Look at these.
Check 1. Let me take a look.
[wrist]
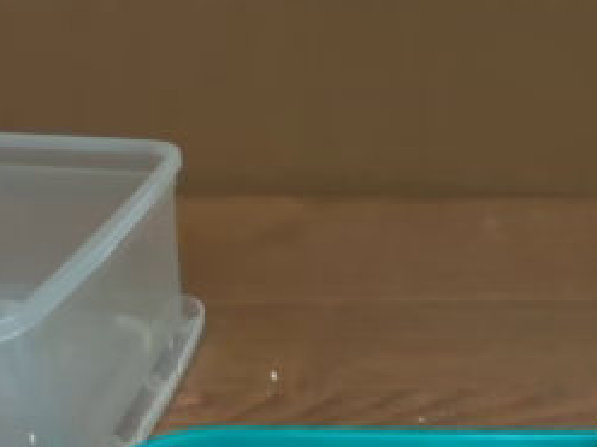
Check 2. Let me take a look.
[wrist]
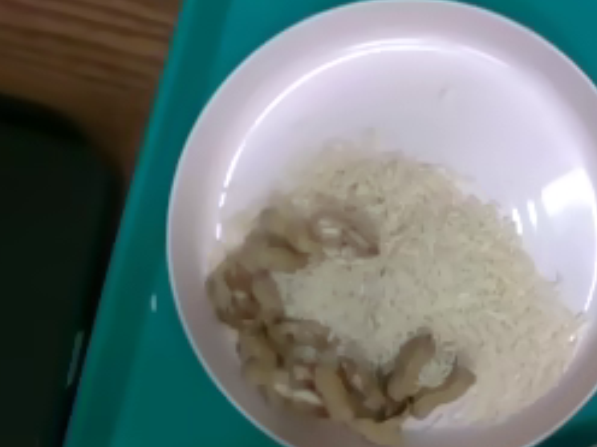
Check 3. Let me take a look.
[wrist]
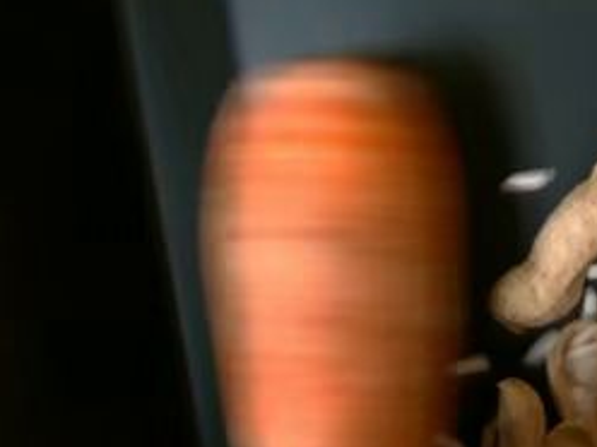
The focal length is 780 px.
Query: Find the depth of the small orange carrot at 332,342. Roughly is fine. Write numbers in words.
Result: four inches
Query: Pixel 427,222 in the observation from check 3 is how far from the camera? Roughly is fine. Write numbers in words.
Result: four inches
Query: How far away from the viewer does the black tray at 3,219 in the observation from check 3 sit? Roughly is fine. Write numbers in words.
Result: four inches
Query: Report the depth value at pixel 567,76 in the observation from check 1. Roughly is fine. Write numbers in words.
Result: twenty-two inches
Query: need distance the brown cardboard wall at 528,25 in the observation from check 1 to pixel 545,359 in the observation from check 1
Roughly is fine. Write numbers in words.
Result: ten inches
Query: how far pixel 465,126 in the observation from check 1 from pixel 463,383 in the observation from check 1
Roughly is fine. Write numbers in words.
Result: ten inches
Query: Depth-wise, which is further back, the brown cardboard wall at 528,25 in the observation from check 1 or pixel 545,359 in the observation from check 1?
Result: the brown cardboard wall at 528,25 in the observation from check 1
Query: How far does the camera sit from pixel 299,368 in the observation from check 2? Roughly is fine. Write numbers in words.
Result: twelve inches
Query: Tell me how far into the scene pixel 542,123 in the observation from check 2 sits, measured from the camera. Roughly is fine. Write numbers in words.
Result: twelve inches
